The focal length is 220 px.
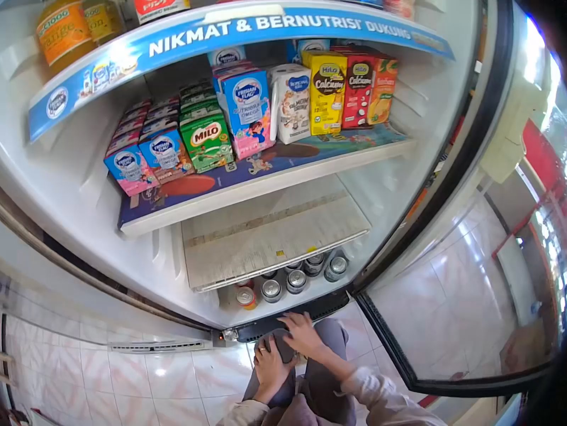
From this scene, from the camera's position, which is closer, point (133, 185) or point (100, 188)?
point (100, 188)

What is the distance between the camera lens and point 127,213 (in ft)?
0.76

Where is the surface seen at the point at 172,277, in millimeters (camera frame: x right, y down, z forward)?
(-210, 125, 367)

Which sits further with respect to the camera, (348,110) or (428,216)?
(428,216)

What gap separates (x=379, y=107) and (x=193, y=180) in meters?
0.31

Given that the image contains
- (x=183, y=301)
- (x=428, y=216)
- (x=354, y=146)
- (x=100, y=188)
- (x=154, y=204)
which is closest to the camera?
(x=100, y=188)

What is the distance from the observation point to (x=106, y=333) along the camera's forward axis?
96.1 centimetres

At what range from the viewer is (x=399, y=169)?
382 millimetres

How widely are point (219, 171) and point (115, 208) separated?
15.2 cm

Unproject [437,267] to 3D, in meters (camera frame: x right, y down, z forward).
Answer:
(1.058, 0.361, 1.176)

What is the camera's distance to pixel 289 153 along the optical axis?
0.933ft

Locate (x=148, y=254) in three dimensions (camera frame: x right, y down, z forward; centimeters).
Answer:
(-21.2, 6.7, 29.4)

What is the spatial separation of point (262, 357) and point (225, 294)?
0.33 meters

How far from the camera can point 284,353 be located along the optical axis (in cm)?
48.8

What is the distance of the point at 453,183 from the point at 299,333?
46.8 cm

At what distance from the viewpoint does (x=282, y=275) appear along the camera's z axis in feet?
2.60

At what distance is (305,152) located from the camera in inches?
11.17

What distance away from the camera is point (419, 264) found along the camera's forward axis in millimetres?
1130

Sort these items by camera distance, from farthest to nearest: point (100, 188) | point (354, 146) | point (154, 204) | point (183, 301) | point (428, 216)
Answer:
point (183, 301) > point (428, 216) > point (354, 146) > point (154, 204) > point (100, 188)

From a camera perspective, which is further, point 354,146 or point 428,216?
point 428,216

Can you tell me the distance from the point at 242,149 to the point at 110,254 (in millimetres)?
220

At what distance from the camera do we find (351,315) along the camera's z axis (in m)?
1.04

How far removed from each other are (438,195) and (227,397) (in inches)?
46.69
